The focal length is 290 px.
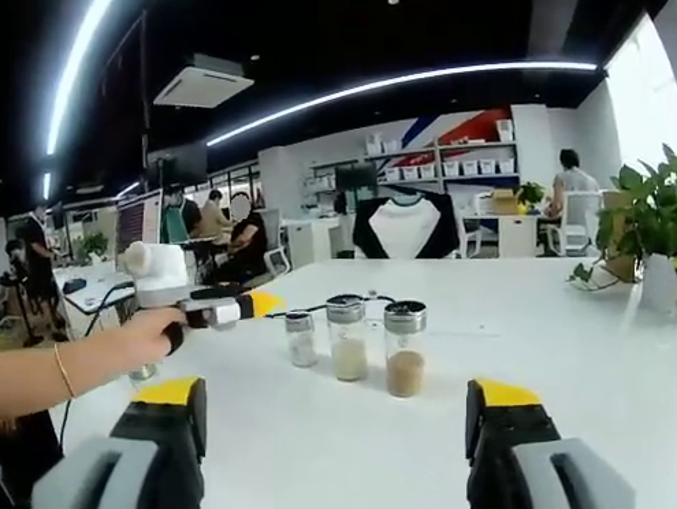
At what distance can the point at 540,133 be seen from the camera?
3.599 metres

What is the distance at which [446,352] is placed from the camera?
43.8 cm

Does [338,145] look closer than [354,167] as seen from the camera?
No

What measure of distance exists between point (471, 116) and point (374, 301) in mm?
4857

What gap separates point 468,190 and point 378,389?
4.730 metres

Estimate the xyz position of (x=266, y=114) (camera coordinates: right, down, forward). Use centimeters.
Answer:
(-119.1, -231.5, 425.7)

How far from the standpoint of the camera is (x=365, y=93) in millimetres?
4406

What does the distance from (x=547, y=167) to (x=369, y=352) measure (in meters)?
4.869

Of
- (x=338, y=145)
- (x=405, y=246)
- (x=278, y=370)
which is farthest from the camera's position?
(x=338, y=145)

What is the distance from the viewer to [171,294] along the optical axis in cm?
27.8

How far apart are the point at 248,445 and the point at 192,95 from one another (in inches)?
140.28

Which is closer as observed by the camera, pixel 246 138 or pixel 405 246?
pixel 405 246

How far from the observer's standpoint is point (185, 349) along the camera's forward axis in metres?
0.523

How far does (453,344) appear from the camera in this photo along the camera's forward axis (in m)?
0.462

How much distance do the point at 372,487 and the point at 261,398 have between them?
21.7 centimetres

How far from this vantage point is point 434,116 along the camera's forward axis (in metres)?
4.592

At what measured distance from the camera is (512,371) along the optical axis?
34.5 cm

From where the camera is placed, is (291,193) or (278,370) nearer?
(278,370)

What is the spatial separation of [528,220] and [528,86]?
3.099m

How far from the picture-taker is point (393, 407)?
1.084ft

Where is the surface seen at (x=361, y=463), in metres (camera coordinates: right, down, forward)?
(0.025, 0.217, 0.243)

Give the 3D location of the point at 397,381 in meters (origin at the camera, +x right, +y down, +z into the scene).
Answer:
(0.078, 0.167, 0.349)

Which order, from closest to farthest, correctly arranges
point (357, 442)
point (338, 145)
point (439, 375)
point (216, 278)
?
point (357, 442), point (439, 375), point (216, 278), point (338, 145)
